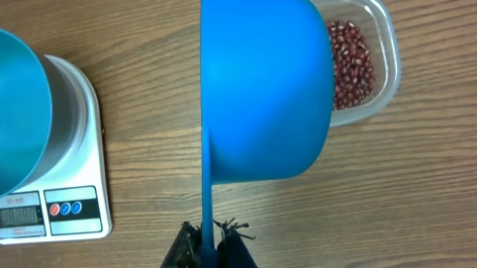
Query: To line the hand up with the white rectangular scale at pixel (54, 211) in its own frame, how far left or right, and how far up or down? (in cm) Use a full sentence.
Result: The alignment correction needed for the white rectangular scale at pixel (54, 211) in the tool frame is 19 centimetres left and 17 centimetres down.
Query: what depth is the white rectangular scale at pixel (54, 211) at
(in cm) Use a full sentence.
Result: Seen from the camera, the white rectangular scale lies at a depth of 37 centimetres.
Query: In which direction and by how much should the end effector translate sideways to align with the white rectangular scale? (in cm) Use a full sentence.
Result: Laterally, the white rectangular scale lies away from the gripper tips by 19 centimetres left.
